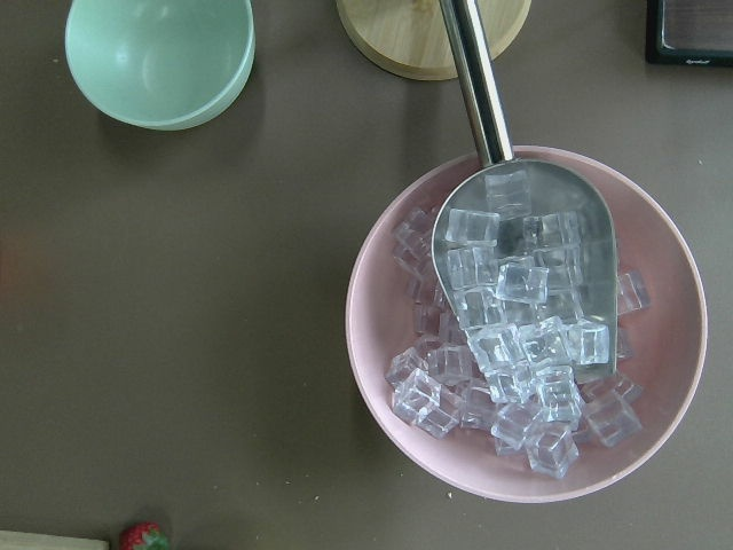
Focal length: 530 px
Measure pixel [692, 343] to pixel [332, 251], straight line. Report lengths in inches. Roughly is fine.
10 inches.
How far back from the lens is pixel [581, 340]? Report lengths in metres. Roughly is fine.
0.30 metres.
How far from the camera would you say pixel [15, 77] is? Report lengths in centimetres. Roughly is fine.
43 centimetres.
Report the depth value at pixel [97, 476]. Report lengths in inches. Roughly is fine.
16 inches.
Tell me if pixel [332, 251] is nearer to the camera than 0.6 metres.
Yes.
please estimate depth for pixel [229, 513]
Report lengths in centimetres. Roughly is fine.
40 centimetres.
